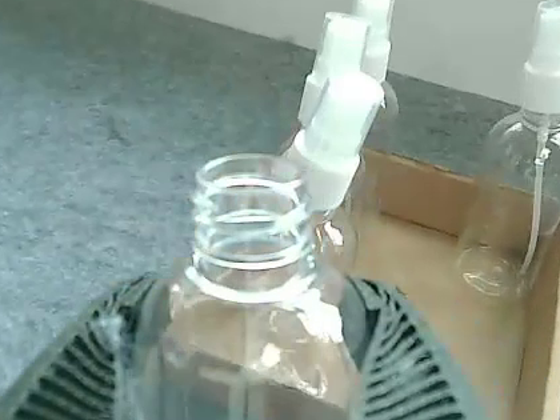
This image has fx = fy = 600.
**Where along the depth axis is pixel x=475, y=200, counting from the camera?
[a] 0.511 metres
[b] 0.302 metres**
b

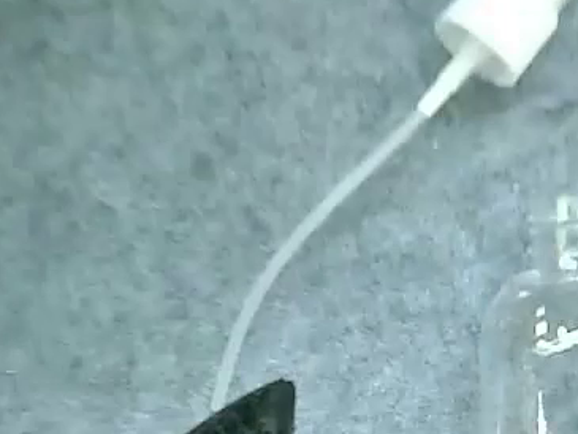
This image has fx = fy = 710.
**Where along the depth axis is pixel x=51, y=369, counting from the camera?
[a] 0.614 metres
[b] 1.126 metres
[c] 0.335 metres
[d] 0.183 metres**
d

